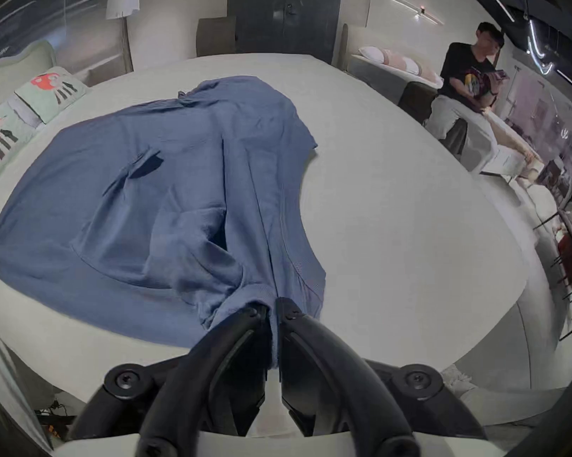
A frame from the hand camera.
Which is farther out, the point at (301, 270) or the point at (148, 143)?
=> the point at (148, 143)
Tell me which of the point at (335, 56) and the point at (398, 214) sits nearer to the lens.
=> the point at (398, 214)
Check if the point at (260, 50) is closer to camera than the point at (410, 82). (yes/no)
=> no
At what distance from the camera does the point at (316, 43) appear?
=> around 189.9cm
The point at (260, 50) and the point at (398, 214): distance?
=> around 288.8cm
